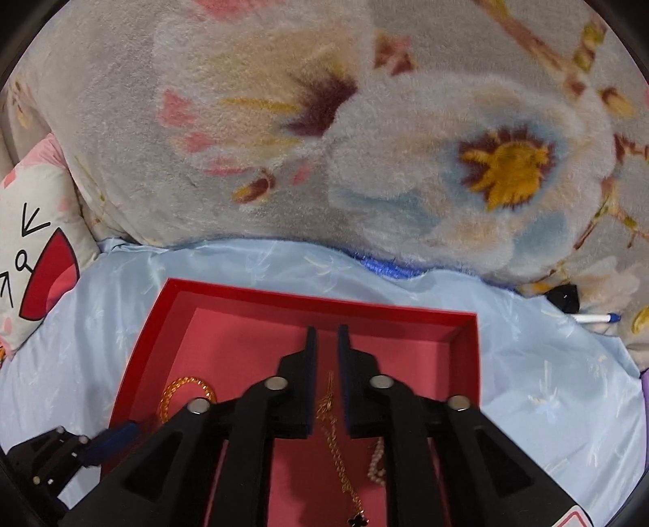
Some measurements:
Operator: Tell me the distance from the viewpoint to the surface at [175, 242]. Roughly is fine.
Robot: 0.31 m.
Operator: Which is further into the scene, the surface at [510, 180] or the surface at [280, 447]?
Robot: The surface at [280, 447].
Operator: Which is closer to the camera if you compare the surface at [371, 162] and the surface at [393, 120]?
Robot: The surface at [393, 120].
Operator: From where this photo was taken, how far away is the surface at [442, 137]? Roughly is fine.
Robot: 0.12 m.
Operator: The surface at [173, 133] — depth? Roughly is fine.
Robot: 0.16 m.
